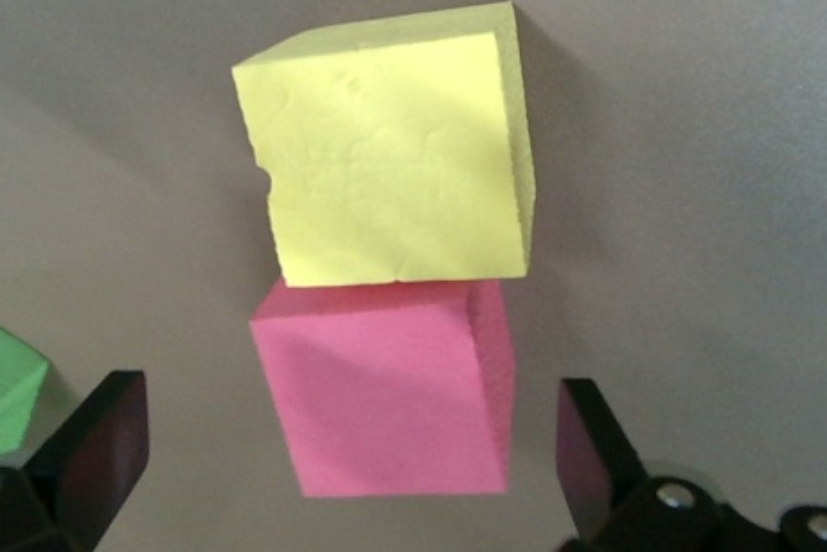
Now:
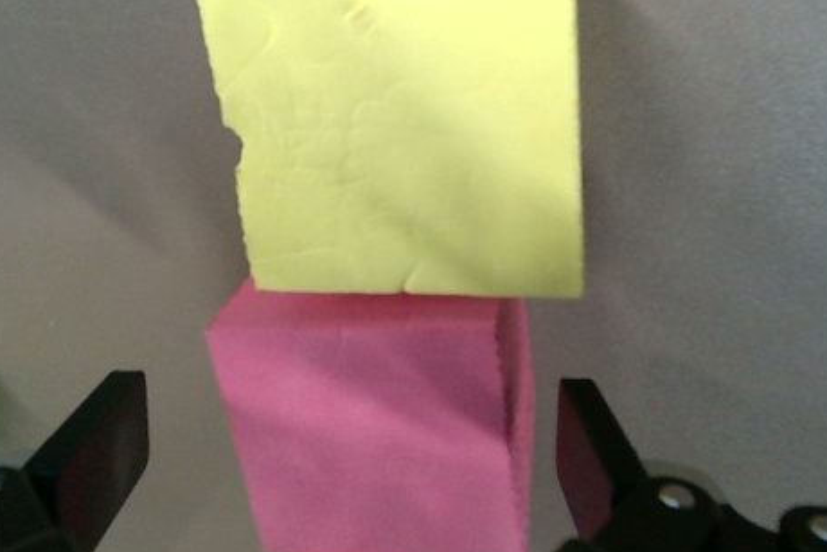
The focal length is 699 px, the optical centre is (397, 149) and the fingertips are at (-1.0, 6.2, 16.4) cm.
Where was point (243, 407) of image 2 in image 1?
[281, 379]
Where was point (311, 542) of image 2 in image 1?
[340, 483]
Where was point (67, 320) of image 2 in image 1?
[125, 327]
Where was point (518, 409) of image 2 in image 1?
[491, 367]
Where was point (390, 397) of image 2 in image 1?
[392, 363]
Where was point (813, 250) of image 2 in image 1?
[722, 232]
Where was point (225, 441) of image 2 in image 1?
[269, 406]
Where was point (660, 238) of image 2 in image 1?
[602, 228]
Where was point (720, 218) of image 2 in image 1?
[647, 210]
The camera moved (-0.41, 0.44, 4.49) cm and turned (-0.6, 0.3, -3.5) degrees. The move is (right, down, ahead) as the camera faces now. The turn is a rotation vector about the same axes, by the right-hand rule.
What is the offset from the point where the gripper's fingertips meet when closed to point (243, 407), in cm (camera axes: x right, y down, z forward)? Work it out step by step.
Match in image 1: (281, 379)
Lens distortion: small
Without the rotation = (281, 379) rotated by (0.6, -0.3, 3.5) degrees = (264, 364)
Parallax in y = 364 - 407 = -43 px
Pixels from centre = 364 - 149 = 215 px
Depth = (focal length * move down - pixels from centre * move ahead) / parallax = (699 * 0.44 - 215 * 4.49) / (-43) = (307.56 - 965.35) / (-43) = -657.79 / (-43) = 15.3 cm
Right of the camera = (x - centre x) * depth / focal length = (243 - 397) * 15.3 / 699 = -3.4 cm
Down from the camera = (y - centre y) * depth / focal length = (407 - 149) * 15.3 / 699 = 5.6 cm
From the fingertips = (right, down, depth) - fingertips = (-3.4, 5.6, 15.3) - (-1.0, 6.2, 16.4) = (-2.4, -0.6, -1.1) cm
Between the fingers? maybe
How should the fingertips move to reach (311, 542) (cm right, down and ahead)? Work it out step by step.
Match in image 1: (340, 483)
Lens distortion: small
Without the rotation = (340, 483) rotated by (0.6, -0.3, 3.5) degrees = (317, 470)
Parallax in y = 470 - 542 = -72 px
Pixels from centre = 470 - 149 = 321 px
Depth = (focal length * move down - pixels from centre * move ahead) / parallax = (699 * 0.44 - 321 * 4.49) / (-72) = (307.56 - 1441.29) / (-72) = -1133.73 / (-72) = 15.7 cm
Right of the camera = (x - centre x) * depth / focal length = (311 - 397) * 15.7 / 699 = -1.9 cm
Down from the camera = (y - centre y) * depth / focal length = (542 - 149) * 15.7 / 699 = 8.8 cm
From the fingertips = (right, down, depth) - fingertips = (-1.9, 8.8, 15.7) - (-1.0, 6.2, 16.4) = (-0.9, 2.6, -0.7) cm
Between the fingers? no
